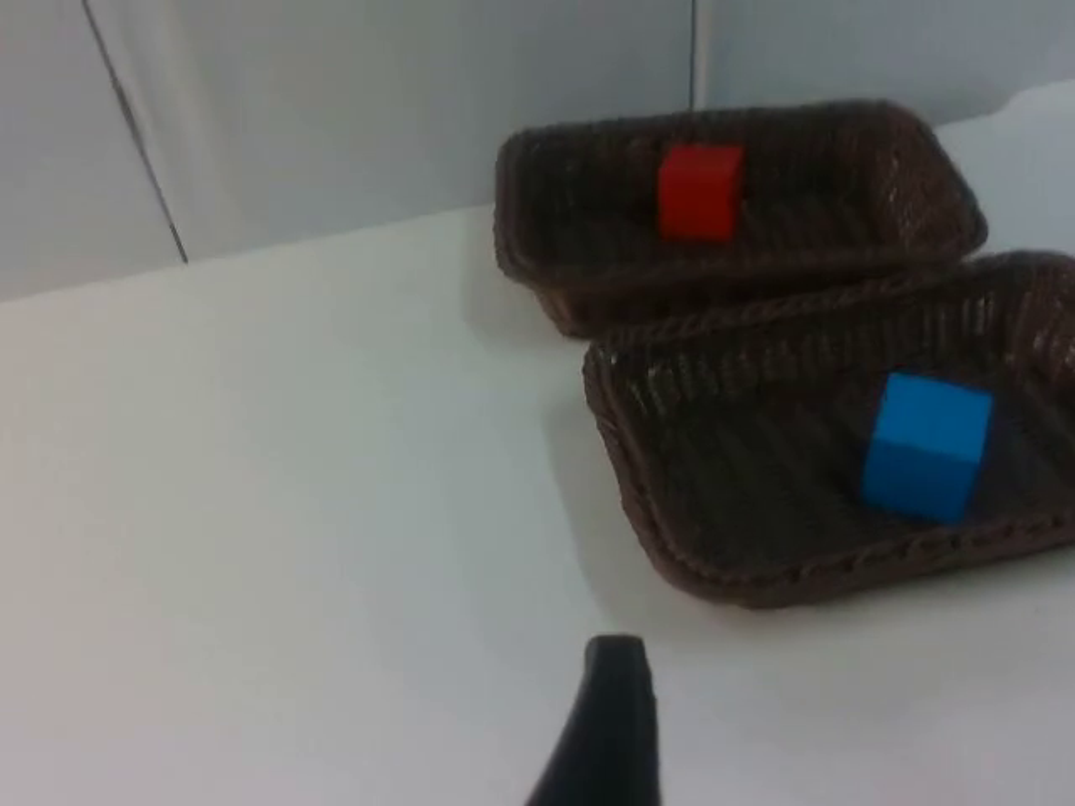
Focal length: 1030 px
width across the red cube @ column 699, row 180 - 0.053 m.
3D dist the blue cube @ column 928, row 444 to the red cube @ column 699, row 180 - 0.264 m.
